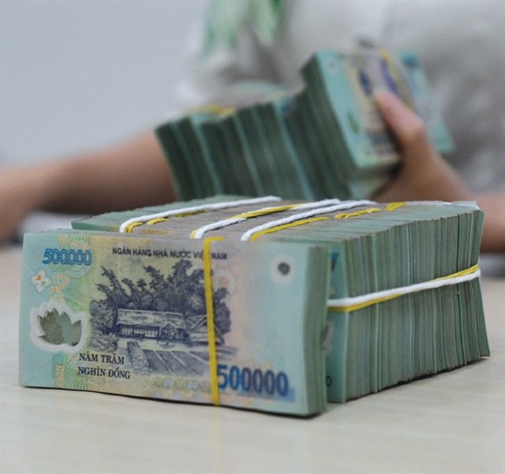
### Range to the yellow rubber band seen at (210, 317) in centimetres? Answer in JSON.
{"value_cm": 63.3}

### Give the 3D distance separating the yellow rubber band seen at (210, 317) and the stack of banknotes seen at (253, 300). (in centimetres) Answer in JSON.
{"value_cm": 2.1}

### I want to know how far the white rubber band seen at (198, 208) is from the camera. (in centimetres) Answer in JSON.
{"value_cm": 72.3}

